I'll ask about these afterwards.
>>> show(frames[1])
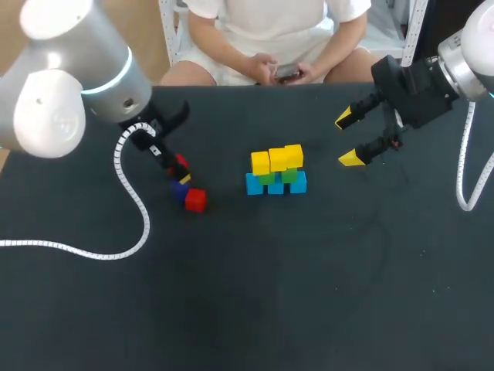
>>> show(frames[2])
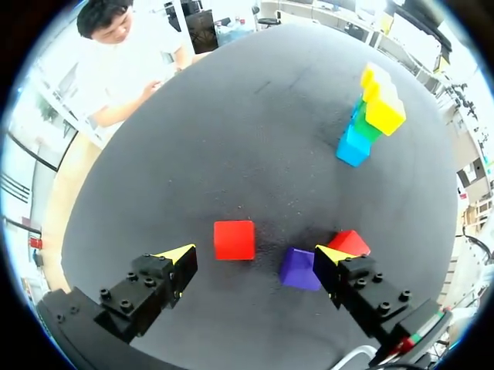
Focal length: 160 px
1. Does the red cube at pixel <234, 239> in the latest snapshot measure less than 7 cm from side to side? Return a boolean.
true
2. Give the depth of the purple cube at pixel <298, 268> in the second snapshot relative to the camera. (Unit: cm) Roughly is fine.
11 cm
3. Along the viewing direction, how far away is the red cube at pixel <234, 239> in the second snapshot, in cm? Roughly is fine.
12 cm
